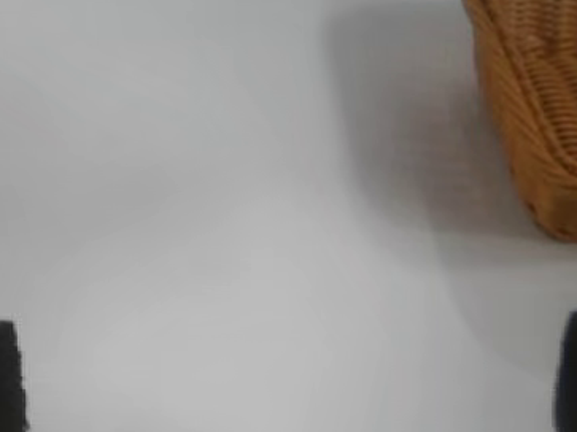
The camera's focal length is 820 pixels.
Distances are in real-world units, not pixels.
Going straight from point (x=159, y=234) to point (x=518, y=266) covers 18.7 centimeters.
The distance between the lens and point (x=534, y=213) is 42.1 centimeters.
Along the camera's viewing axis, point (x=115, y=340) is 39.1 centimeters out.
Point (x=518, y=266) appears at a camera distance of 42.7 centimeters.
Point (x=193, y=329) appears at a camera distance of 39.7 centimeters.
